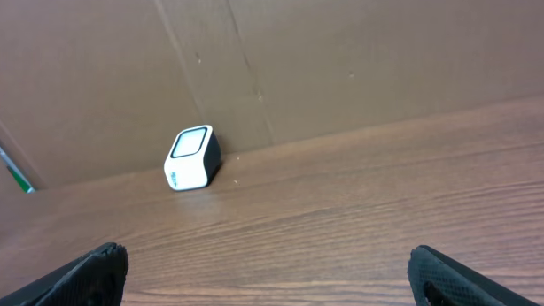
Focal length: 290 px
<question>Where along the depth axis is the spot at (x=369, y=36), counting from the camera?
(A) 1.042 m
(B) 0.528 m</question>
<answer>(B)</answer>
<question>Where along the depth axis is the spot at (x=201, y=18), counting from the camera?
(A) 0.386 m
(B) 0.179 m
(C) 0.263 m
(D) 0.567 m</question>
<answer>(D)</answer>
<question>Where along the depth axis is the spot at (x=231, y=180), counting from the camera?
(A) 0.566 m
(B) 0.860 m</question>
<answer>(A)</answer>
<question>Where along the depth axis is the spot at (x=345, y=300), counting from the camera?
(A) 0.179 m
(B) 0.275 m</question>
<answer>(B)</answer>
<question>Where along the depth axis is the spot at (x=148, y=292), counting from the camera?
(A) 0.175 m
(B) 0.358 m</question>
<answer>(B)</answer>
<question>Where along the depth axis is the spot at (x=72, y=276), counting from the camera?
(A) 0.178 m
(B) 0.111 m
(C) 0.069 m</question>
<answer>(C)</answer>
